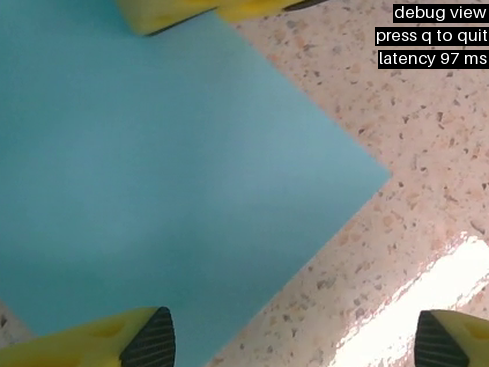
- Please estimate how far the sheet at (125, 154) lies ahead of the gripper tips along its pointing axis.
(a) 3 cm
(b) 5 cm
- b
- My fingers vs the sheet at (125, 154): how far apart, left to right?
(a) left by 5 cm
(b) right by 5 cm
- a
